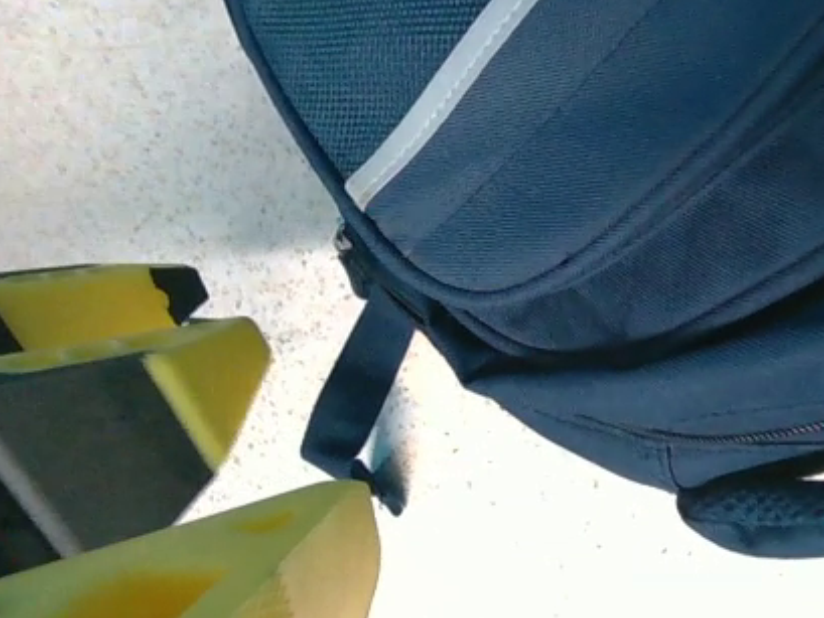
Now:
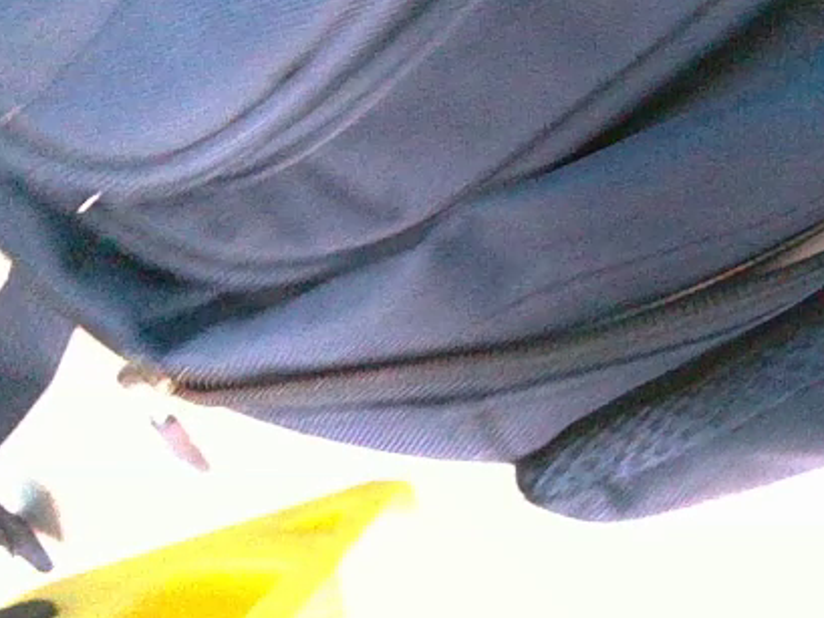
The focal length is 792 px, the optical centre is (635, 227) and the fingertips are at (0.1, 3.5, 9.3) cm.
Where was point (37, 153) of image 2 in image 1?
[420, 278]
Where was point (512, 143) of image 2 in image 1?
[698, 309]
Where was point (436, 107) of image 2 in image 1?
[651, 275]
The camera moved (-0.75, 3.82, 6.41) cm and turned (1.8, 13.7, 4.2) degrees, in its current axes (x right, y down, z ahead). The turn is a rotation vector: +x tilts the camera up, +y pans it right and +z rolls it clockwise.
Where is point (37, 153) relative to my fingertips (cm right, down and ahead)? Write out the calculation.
Match in image 1: (420, 278)
Lens distortion: small
With the camera's turn undone = (420, 278) rotated by (-1.8, -13.7, -4.2) degrees = (203, 334)
Disparity in y = 334 - 153 = 181 px
Pixels from centre = 334 - 227 = 107 px
Depth = (focal length · move down - pixels from centre · move ahead) / disparity = (792 · 3.82 - 107 · 6.41) / 181 = (3025.44 - 685.87) / 181 = 2339.57 / 181 = 12.9 cm
Right of the camera ≈ -9.9 cm
Down from the camera ≈ -1.2 cm
Offset = (right, down, depth) - fingertips = (-9.9, -1.2, 12.9) - (0.1, 3.5, 9.3) = (-10.0, -4.7, 3.6) cm
Between the fingers? no
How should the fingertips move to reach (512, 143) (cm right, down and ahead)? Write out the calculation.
Match in image 1: (698, 309)
Lens distortion: small
With the camera's turn undone = (698, 309) rotated by (-1.8, -13.7, -4.2) degrees = (514, 337)
Disparity in y = 337 - 143 = 194 px
Pixels from centre = 337 - 227 = 110 px
Depth = (focal length · move down - pixels from centre · move ahead) / disparity = (792 · 3.82 - 110 · 6.41) / 194 = (3025.44 - 705.1) / 194 = 2320.34 / 194 = 12.0 cm
Right of the camera = (x - centre x) · depth / focal length = (512 - 635) · 12.0 / 792 = -1.9 cm
Down from the camera = (y - centre y) · depth / focal length = (143 - 227) · 12.0 / 792 = -1.3 cm
Offset = (right, down, depth) - fingertips = (-1.9, -1.3, 12.0) - (0.1, 3.5, 9.3) = (-2.0, -4.8, 2.7) cm
Between the fingers? no
